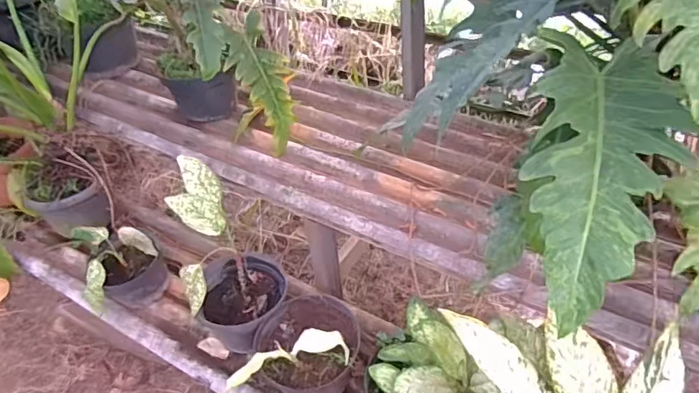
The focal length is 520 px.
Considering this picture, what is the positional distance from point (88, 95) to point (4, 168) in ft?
1.112

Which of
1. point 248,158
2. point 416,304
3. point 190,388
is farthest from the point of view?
point 190,388

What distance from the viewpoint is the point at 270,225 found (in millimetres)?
2138

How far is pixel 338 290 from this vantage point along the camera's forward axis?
1428mm

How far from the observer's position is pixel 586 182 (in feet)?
2.027

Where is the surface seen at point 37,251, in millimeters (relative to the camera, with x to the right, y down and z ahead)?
(-989, 175, 1642)

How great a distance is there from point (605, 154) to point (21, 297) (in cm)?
220.1

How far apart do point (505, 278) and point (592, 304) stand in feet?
1.332

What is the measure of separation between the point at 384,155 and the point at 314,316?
1.415 ft

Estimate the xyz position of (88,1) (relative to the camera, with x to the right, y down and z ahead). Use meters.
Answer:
(-0.756, -0.565, 1.497)

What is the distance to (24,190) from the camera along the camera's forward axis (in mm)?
1490

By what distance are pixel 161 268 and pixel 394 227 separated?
674 mm

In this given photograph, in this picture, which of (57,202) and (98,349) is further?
(98,349)

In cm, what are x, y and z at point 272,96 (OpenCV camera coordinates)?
(-19.1, -24.7, 127.7)

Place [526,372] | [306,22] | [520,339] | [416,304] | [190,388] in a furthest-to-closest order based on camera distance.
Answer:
[306,22] → [190,388] → [416,304] → [520,339] → [526,372]

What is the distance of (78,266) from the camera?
59.38 inches

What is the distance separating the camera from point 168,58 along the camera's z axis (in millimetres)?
1386

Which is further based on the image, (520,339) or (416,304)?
(416,304)

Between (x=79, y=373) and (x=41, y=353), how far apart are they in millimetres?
220

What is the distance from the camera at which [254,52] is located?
1.256 meters

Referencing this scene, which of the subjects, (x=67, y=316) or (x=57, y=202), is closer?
(x=57, y=202)

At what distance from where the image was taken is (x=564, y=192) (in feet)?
2.042

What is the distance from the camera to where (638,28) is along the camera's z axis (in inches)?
21.02
